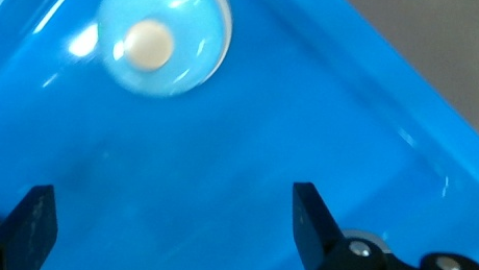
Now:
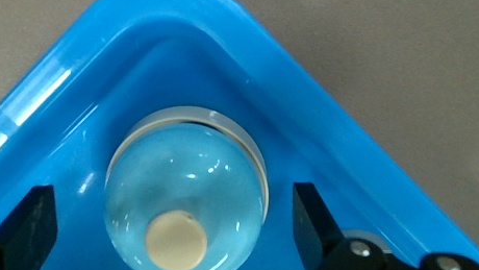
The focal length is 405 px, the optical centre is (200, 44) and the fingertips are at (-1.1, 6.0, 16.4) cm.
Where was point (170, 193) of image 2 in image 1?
[146, 12]
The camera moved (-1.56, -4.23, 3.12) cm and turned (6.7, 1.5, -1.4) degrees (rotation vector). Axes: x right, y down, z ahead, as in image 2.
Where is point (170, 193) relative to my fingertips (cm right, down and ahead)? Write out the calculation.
In image 1: (146, 12)
Lens distortion: small
Without the rotation = (146, 12) rotated by (-6.7, -1.5, 1.4) degrees = (136, 58)
Parallax in y = 58 − 193 = -135 px
Pixels from centre = 58 − 44 = 14 px
Depth = (focal length × move down − pixels from centre × move ahead) ÷ parallax = (405 × (-4.23) − 14 × 3.12) ÷ (-135) = (-1713.15 − 43.68) ÷ (-135) = -1756.83 ÷ (-135) = 13.0 cm
Right of the camera = (x − centre x) × depth ÷ focal length = (170 − 200) × 13.0 ÷ 405 = -1.0 cm
Down from the camera = (y − centre y) × depth ÷ focal length = (193 − 44) × 13.0 ÷ 405 = 4.8 cm
Offset = (right, down, depth) − fingertips = (-1.0, 4.8, 13.0) − (-1.1, 6.0, 16.4) = (0.1, -1.2, -3.4) cm
Would the fingertips close on that exact spot? maybe
